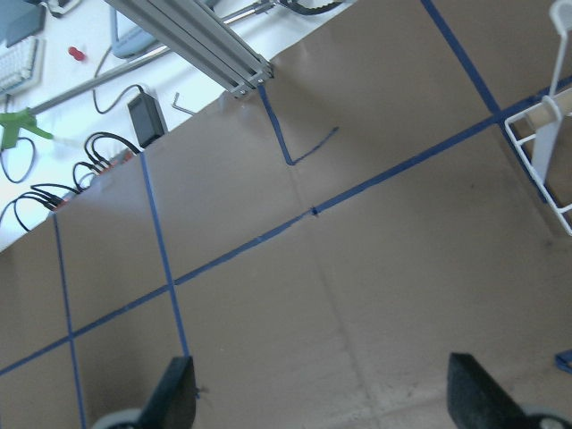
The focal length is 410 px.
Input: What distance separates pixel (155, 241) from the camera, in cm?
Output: Approximately 65.0 cm.
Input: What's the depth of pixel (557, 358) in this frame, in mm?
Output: 383 mm from the camera.
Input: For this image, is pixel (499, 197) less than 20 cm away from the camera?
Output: No
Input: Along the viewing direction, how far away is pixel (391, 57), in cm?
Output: Pixel (391, 57) sits about 51.4 cm away.
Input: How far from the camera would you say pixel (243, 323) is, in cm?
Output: Estimated at 54.9 cm.
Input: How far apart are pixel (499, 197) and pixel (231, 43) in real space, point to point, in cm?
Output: About 36.2 cm.
